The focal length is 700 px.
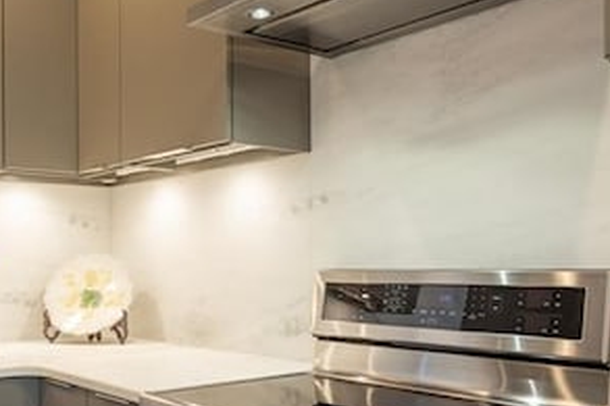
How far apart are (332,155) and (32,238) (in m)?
1.27

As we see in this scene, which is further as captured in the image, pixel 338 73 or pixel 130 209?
pixel 130 209

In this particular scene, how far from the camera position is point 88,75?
7.75 feet

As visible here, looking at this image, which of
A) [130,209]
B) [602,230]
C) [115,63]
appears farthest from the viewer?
[130,209]

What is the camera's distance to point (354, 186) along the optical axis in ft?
6.46

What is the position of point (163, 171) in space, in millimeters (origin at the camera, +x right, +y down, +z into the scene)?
(-510, -112, 2477)

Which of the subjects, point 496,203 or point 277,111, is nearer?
point 496,203

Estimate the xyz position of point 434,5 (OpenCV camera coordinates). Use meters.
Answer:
(0.28, -0.45, 1.73)

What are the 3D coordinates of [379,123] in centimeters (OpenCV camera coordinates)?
(19, -21, 193)

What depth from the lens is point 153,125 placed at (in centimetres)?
207

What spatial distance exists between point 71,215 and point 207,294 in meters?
0.73

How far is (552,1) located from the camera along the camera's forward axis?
1633 mm

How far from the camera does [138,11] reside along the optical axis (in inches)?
84.8

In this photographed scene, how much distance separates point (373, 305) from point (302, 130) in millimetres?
568

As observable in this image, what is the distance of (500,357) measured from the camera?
1557mm

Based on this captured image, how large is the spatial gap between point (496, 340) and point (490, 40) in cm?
68

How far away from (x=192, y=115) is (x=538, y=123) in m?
0.86

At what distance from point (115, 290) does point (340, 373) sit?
40.6 inches

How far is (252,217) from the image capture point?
7.29ft

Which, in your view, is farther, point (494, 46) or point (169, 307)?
point (169, 307)

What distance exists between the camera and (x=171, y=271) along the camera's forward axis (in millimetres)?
2499

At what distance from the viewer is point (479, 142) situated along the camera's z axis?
1736 millimetres

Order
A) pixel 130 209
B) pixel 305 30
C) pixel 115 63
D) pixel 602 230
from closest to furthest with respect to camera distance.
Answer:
pixel 602 230 → pixel 305 30 → pixel 115 63 → pixel 130 209
